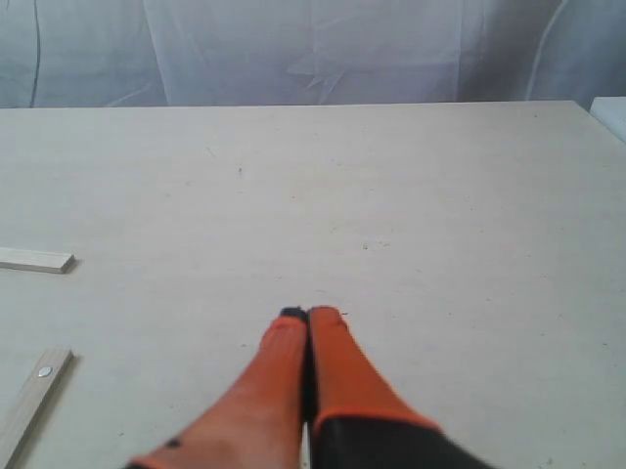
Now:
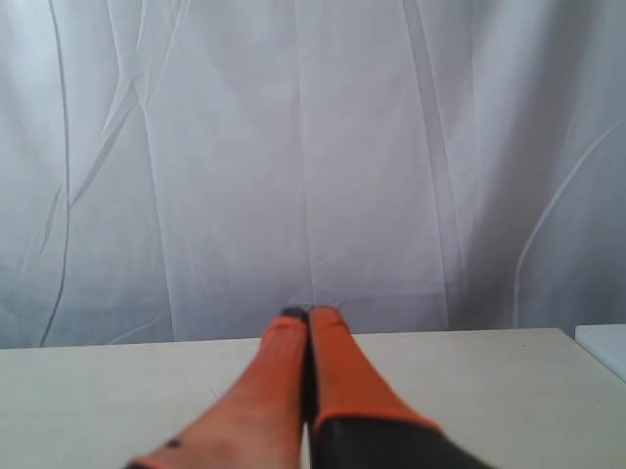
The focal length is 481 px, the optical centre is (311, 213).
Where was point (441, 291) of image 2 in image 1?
[455, 61]
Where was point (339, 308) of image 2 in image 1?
[343, 79]
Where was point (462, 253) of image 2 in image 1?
[485, 16]
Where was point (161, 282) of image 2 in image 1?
[148, 44]
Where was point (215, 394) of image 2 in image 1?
[215, 155]
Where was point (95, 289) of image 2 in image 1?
[76, 50]
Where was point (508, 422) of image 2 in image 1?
[509, 184]
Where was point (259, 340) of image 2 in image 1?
[258, 108]
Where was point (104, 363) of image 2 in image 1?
[96, 125]
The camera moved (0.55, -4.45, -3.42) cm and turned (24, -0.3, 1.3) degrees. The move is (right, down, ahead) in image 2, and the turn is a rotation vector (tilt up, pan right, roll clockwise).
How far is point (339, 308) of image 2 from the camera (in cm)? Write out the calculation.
Match in image 1: (343, 79)
Lens distortion: small
Corrected for the turn = (343, 79) rotated by (-24, 0.3, -1.3) degrees = (344, 284)
Shift in y = 284 - 308 = -24 px
Pixels from centre = 284 - 213 = 71 px
Depth = (focal length × move down - pixels from centre × move ahead) / shift = (481 × (-4.45) - 71 × (-3.42)) / (-24) = (-2140.45 - (-242.82)) / (-24) = -1897.63 / (-24) = 79.1 cm
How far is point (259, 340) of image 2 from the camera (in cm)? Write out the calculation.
Match in image 1: (258, 108)
Lens distortion: small
Corrected for the turn = (258, 108) rotated by (-24, 0.3, -1.3) degrees = (261, 314)
Shift in y = 314 - 340 = -26 px
Pixels from centre = 314 - 213 = 101 px
Depth = (focal length × move down - pixels from centre × move ahead) / shift = (481 × (-4.45) - 101 × (-3.42)) / (-26) = (-2140.45 - (-345.42)) / (-26) = -1795.03 / (-26) = 69.0 cm
